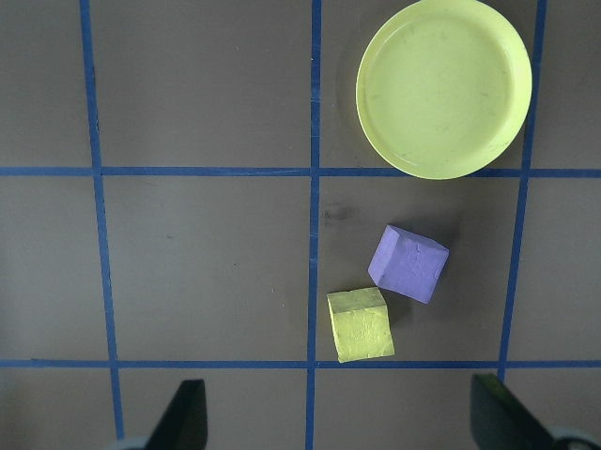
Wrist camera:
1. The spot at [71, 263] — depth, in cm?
51 cm
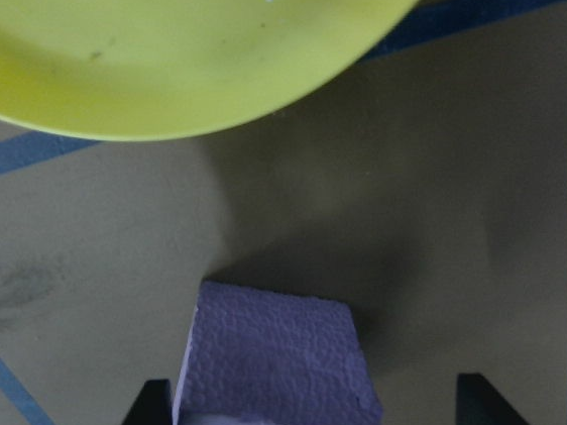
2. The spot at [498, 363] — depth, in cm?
20 cm
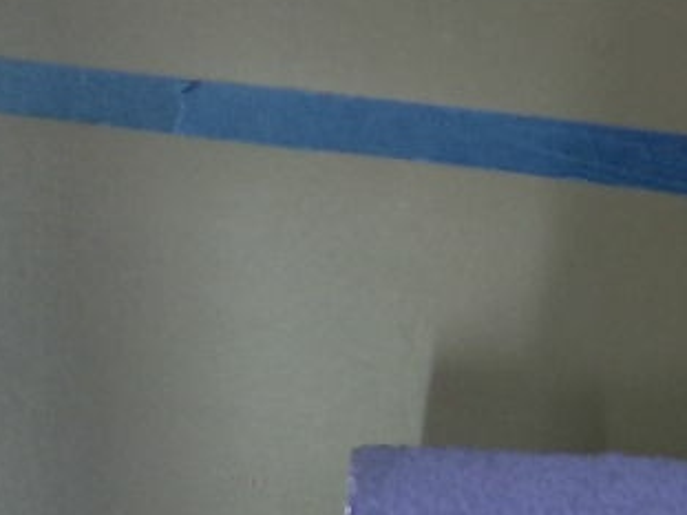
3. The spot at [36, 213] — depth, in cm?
20 cm
